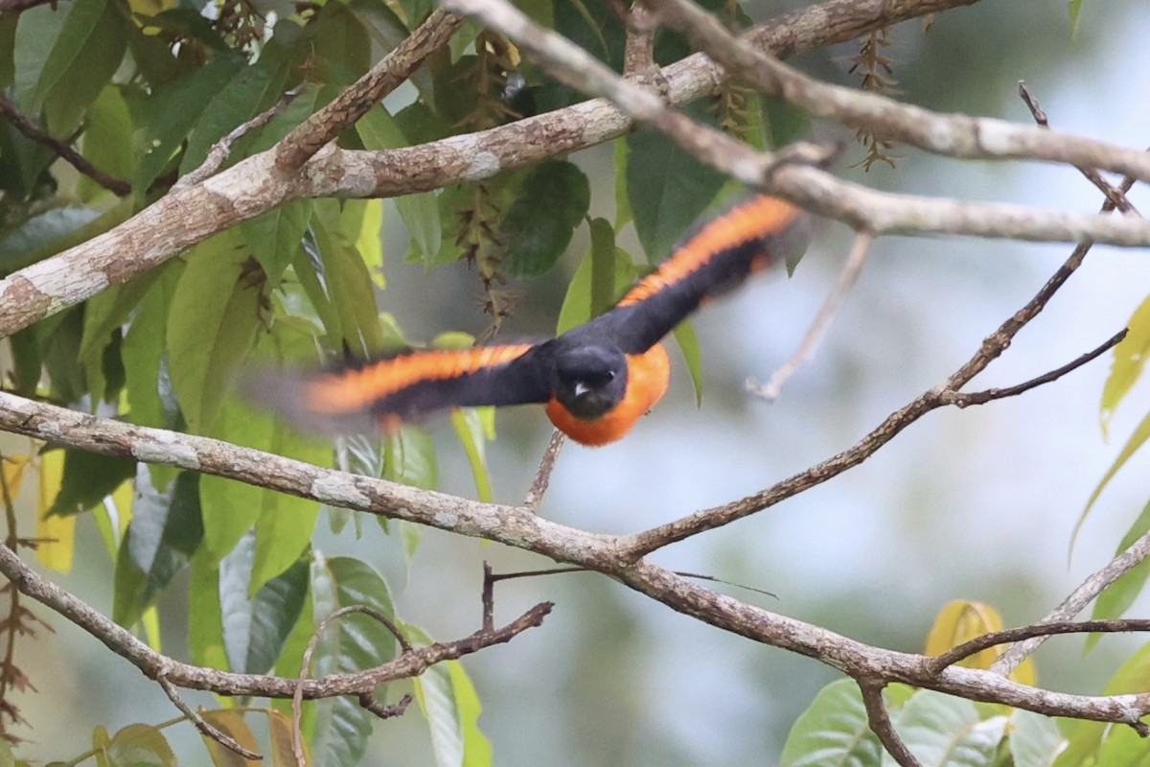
What's the range from the camera to the bird at (560, 364) in centimetres? Number only.

86.7

How far is the thick tree branch at (863, 443) away from the green leaf at (213, 323) in centimetres? Number only.

31.1

camera to pixel (986, 221) longer than camera to the green leaf at (213, 323)?

No.

how far apart pixel (548, 128) and the bird at (560, 364)
I need it in centimetres. Number only.

12.9

please estimate depth for the thick tree branch at (863, 443)
I need it in centimetres. Number only.

69.6

how far away is pixel (195, 118) from the camera in this shot
I need it in centimetres. Number only.

84.3

In this picture, how far from the camera is pixel (548, 385) in centimetres? Number only.

87.9

